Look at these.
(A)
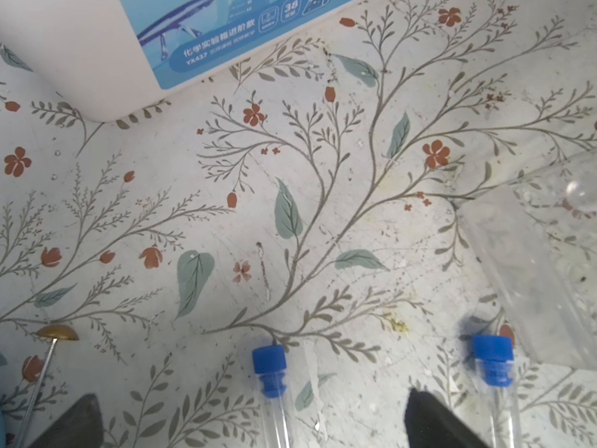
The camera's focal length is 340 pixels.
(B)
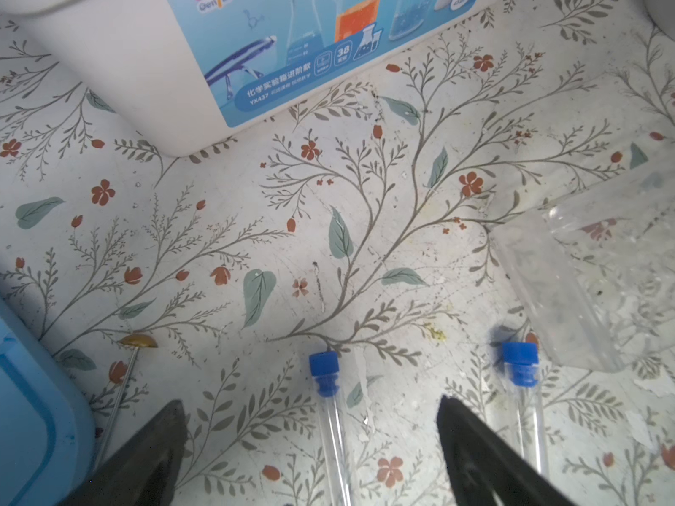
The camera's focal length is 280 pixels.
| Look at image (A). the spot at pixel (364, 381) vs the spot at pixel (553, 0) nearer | spot at pixel (364, 381) |
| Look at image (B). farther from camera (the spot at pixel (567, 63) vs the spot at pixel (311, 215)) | spot at pixel (567, 63) |
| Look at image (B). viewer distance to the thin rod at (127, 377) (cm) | 15.1 |
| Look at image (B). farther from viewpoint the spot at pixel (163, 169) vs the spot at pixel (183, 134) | spot at pixel (163, 169) |
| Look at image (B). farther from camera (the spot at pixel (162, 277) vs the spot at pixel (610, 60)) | spot at pixel (610, 60) |
